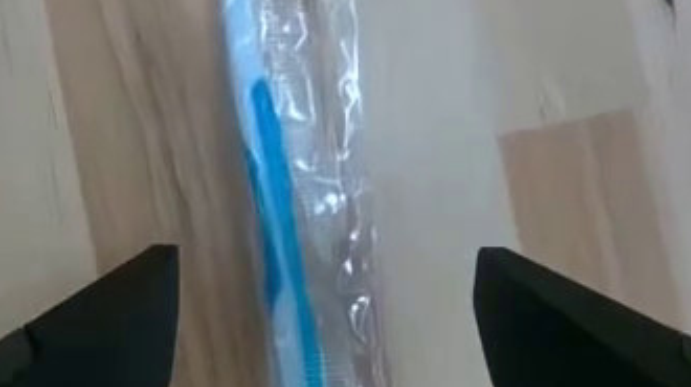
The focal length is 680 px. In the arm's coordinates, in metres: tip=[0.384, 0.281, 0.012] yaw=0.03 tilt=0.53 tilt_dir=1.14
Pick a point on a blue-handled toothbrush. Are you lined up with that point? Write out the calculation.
Blue-handled toothbrush: at (275, 176)
Going straight down, the gripper lands at: (303, 269)
Error right in the picture ~ -0.006 m
Error up in the picture ~ 0.016 m
Picture right, in the arm's axes = (cos(yaw), sin(yaw)) = (cos(0.03), sin(0.03)) = (1.000, 0.030)
Picture up, in the arm's axes = (-sin(yaw), cos(yaw)) = (-0.030, 1.000)
Move = error right * picture right + error up * picture up = -0.006 * (1.000, 0.030) + 0.016 * (-0.030, 1.000) = (-0.006, 0.016) m
New position = tip + move = (0.384, 0.281) + (-0.006, 0.016) = (0.378, 0.297) m
Length of the move = sqrt((-0.006)**2 + 0.016**2) = 0.017 m
Lined up (within 0.02 m)? 0.017 < 0.02, so yes
